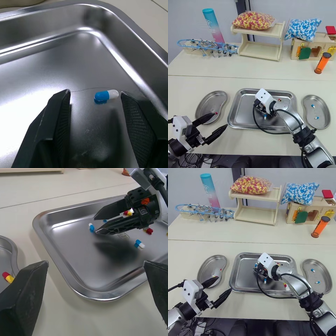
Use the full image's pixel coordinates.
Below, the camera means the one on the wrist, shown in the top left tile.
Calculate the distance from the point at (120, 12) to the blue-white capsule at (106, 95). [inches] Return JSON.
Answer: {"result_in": 3.5}
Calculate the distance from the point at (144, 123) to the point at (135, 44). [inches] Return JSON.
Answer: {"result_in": 3.2}
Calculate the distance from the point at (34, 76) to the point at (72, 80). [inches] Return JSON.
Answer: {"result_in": 1.3}
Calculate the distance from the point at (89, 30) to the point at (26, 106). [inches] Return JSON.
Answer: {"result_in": 4.1}
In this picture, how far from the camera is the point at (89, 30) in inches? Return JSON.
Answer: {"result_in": 6.1}
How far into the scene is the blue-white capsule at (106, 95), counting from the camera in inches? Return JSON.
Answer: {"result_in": 4.3}
